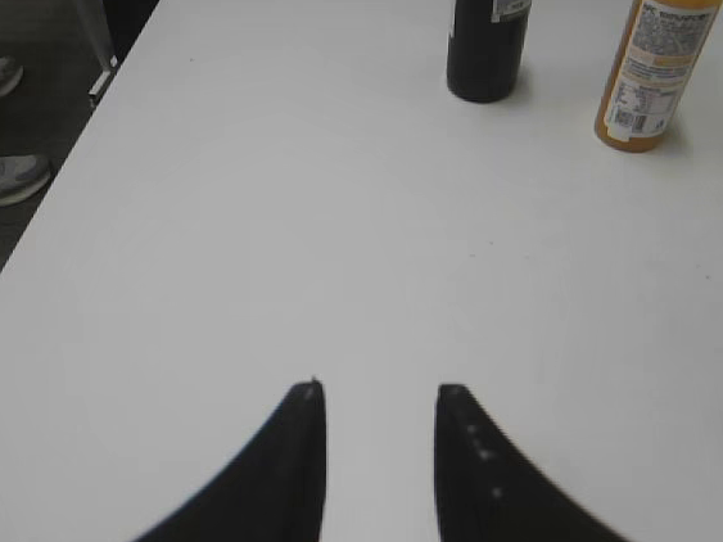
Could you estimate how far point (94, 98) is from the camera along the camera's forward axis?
4.638 ft

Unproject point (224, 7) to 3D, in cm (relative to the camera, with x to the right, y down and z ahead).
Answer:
(-13.6, -26.2, 62.8)

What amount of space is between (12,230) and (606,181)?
1256 millimetres

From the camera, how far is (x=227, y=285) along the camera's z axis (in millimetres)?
409

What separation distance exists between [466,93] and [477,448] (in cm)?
46.2

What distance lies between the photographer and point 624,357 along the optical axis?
0.365 metres

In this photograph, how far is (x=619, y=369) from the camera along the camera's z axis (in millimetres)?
361

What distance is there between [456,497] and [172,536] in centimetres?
4.4

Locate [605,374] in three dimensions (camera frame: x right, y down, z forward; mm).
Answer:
(138, 58, 359)

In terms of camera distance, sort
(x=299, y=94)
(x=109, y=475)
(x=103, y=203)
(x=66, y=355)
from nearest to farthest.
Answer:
(x=109, y=475)
(x=66, y=355)
(x=103, y=203)
(x=299, y=94)

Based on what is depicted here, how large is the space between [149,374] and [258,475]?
0.308 m

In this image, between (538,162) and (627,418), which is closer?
(627,418)

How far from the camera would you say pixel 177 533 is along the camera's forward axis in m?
0.072

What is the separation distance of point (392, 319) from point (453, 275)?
5.2cm

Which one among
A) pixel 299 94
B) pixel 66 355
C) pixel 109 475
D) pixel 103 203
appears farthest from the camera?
pixel 299 94

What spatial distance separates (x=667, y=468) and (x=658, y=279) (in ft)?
0.408

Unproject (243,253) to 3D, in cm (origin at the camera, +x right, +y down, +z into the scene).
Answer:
(-8.0, -1.2, 42.5)

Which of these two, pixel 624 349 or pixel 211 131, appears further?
pixel 211 131

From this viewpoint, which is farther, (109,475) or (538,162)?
(538,162)

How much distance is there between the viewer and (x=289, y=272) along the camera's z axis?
414mm

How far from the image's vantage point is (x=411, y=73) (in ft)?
1.795

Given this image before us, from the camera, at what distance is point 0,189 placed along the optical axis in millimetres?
1330

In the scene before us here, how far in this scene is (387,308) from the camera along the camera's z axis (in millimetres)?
393
